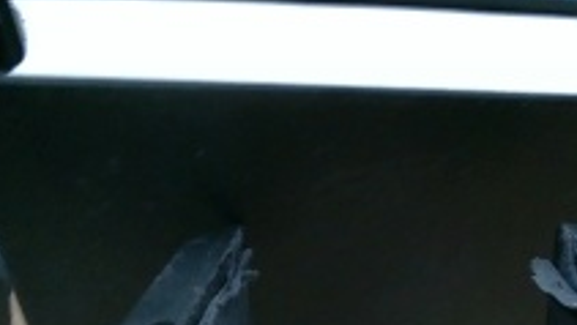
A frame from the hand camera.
sensor-to-cover at (359, 266) distance: 123 mm
measured depth of the surface at (501, 140): 116 mm
the surface at (414, 167) depth: 119 mm
est. distance the surface at (501, 140) to the cover at (359, 266): 39 mm
the surface at (430, 184) vs the surface at (135, 233) closest: the surface at (135, 233)
the surface at (370, 285) range from camera: 131 mm
